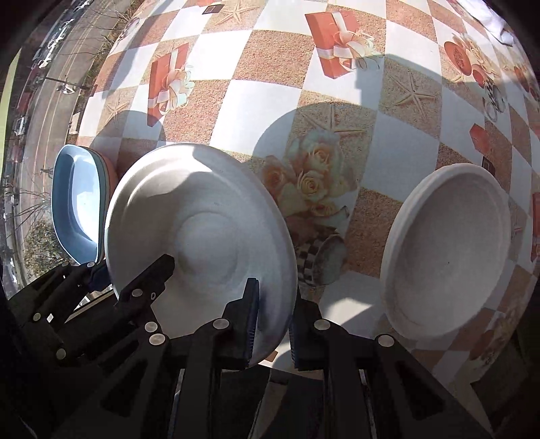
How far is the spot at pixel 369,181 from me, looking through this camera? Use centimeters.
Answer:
The spot at pixel 369,181 sits about 14.4 centimeters away.
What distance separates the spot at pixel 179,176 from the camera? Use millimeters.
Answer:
Around 107 millimeters.
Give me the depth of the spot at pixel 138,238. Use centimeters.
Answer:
The depth is 12.6 centimeters.
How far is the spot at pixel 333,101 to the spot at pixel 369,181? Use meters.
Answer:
Estimated: 0.070 meters.
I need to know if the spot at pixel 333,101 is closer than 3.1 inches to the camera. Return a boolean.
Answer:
false
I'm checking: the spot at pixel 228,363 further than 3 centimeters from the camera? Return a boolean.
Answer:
true
